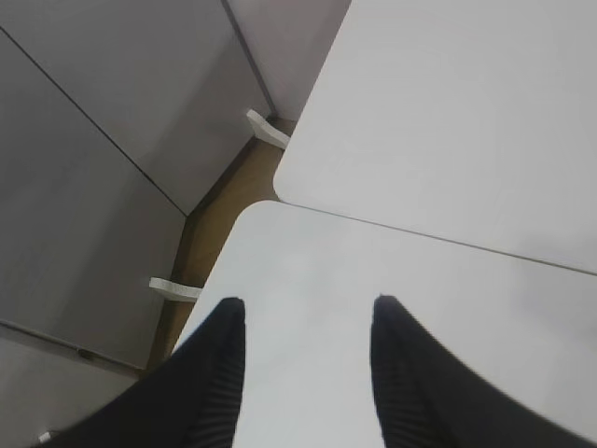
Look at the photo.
Input: Say the depth of pixel x=221, y=320. [millimeters] Tell me briefly.
Output: Pixel x=221, y=320 sits about 102 mm away.
Input: Estimate depth: pixel x=457, y=428. [millimeters] Tell me briefly.
Output: Approximately 65 mm.
Input: Pixel x=442, y=84 vs pixel x=400, y=375, which is nearer the lens? Tell me briefly.
Output: The nearer one is pixel x=400, y=375.
Input: Please compute the straight-line distance between pixel x=36, y=123 and pixel x=435, y=129. [millimeters] Tell me briefly.
Output: Somewhere around 704 mm.
Input: Is pixel x=435, y=129 less than 200 mm away from where the picture was taken? Yes or no?
Output: no
Input: how far away is pixel x=36, y=123 from the camera in this shot
[millimeters] Tell me briefly.
Output: Looks like 814 mm.
Input: Depth of pixel x=248, y=111 from the viewer? [millimeters] Tell me briefly.
Output: About 1311 mm from the camera.
